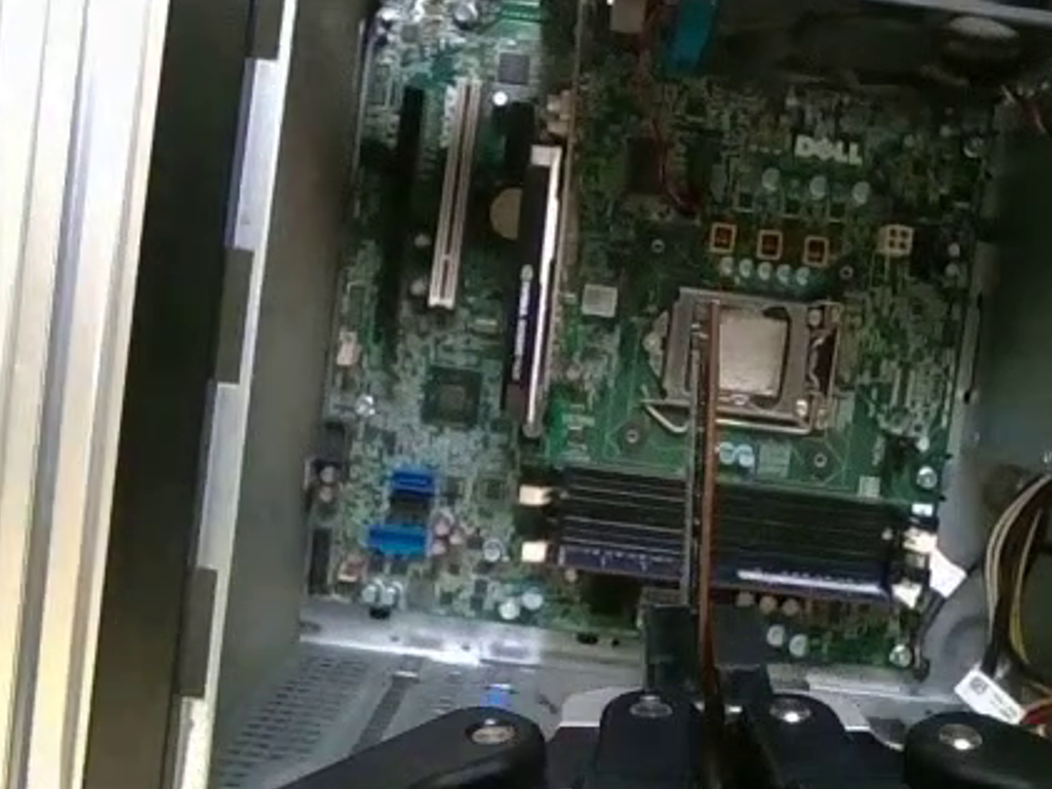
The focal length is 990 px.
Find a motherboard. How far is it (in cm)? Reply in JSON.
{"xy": [788, 208], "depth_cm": 38.9}
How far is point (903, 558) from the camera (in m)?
0.388
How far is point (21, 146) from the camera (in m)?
0.393
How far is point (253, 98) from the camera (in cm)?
23.3
